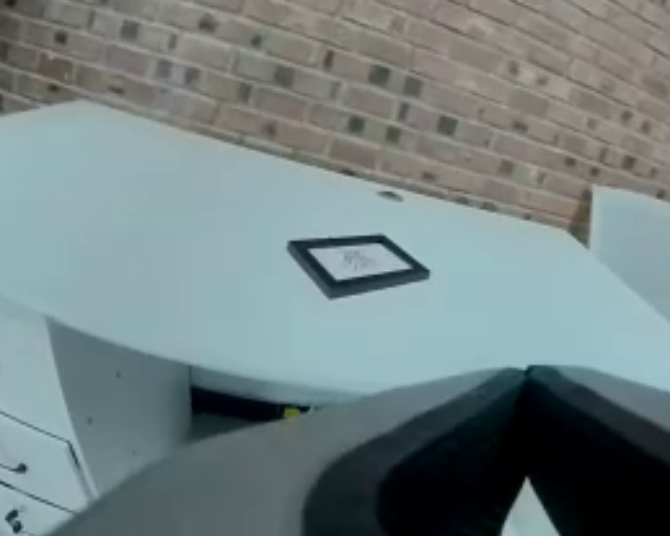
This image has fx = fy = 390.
1. What's the spatial distance between the spot at [448, 223] and the spot at [443, 89], in m?
Around 0.311 m.
2. Which is farther from the spot the photo was taken from, the spot at [355, 262] or the spot at [254, 81]?
The spot at [254, 81].
3. What distance separates the spot at [596, 195] from the camera, in m?
Around 0.832 m.
4. Quick one: depth of the spot at [322, 322], in m?
Around 0.422 m.
